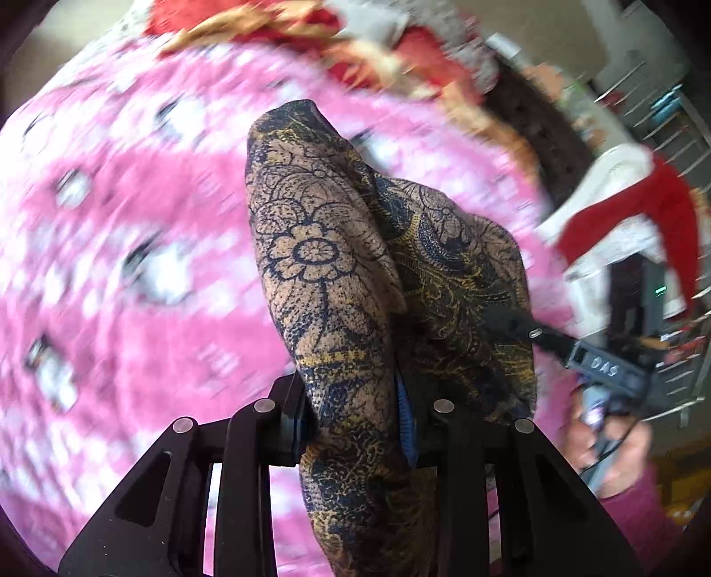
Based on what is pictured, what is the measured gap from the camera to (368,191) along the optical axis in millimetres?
167

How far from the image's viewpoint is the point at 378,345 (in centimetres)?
10.1

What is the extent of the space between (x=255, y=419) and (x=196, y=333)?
10.3 centimetres

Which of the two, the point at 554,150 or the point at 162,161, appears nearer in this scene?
the point at 162,161

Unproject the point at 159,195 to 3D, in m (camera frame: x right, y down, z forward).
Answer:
(-0.143, -0.071, 0.159)

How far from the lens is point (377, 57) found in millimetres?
262

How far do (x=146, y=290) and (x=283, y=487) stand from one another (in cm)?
15.2

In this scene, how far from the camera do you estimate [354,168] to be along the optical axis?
168 millimetres

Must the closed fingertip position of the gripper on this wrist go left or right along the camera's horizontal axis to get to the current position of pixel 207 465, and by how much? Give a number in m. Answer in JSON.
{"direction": "left", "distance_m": 0.045}

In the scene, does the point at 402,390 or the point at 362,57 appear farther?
the point at 362,57

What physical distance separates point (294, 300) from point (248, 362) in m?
0.081

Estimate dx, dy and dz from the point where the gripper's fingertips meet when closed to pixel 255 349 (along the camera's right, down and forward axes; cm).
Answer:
(-6.0, 0.2, 3.1)

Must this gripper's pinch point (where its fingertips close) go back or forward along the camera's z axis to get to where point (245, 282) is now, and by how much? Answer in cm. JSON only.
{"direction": "forward", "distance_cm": 3.9}

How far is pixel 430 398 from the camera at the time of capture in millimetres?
85

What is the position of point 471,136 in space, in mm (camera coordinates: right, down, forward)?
(197, -255, 368)

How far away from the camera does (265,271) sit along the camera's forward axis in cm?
11.2

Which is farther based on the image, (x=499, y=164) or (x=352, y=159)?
(x=499, y=164)

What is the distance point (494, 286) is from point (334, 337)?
12.4 centimetres

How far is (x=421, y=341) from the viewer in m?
0.141

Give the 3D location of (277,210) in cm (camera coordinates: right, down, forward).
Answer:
(-3.4, -3.7, 11.8)

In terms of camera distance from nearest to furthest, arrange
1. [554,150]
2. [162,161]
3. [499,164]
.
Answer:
1. [162,161]
2. [499,164]
3. [554,150]

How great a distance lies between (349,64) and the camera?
0.845 ft

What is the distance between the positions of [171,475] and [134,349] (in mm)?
116

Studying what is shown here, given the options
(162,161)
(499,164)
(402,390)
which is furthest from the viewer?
(499,164)

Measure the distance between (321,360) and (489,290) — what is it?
12.4 centimetres

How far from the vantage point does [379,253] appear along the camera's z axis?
0.137 metres

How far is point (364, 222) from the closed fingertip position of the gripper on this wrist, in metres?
0.070
